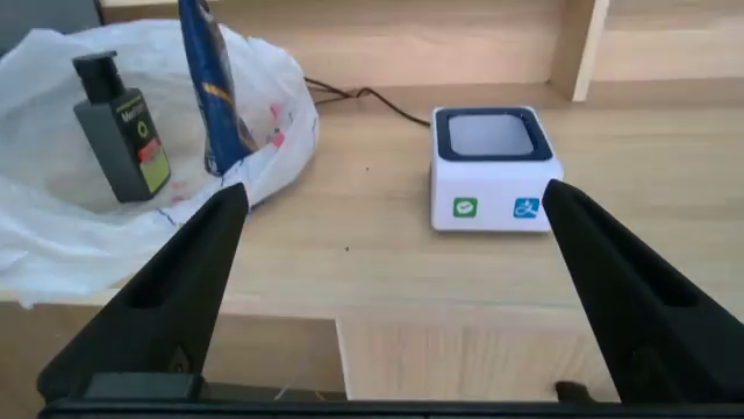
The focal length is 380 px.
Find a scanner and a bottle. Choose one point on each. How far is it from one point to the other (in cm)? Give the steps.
Scanner: at (494, 169), depth ~ 29.1 cm
Bottle: at (122, 134), depth ~ 35.1 cm
Difference across the image ~ 32.7 cm
Depth difference = 35.1 - 29.1 = 6.0 cm
Distance = sqrt(difference across the image**2 + depth difference**2) = sqrt(32.7**2 + 6.0**2) = 33.2 cm
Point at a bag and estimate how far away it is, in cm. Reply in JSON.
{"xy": [47, 233], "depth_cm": 30.4}
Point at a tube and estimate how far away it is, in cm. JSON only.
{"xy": [215, 93], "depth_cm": 31.2}
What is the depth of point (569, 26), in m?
0.559
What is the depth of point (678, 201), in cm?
36.3
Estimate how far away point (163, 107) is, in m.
0.443
